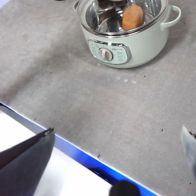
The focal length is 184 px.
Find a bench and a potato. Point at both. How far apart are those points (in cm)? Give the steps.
Bench: pixel (151, 114), depth ≈ 46.3 cm
Potato: pixel (133, 17), depth ≈ 50.8 cm
Difference across the image ≈ 26.8 cm
Depth difference = 50.8 - 46.3 = 4.5 cm
Distance = √(difference across the image² + depth difference²) = √(26.8² + 4.5²) = 27.2 cm
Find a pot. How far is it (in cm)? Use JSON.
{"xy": [127, 45], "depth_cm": 44.5}
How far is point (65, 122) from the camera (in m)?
0.494
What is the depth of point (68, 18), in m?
0.713
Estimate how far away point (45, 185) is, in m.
0.422
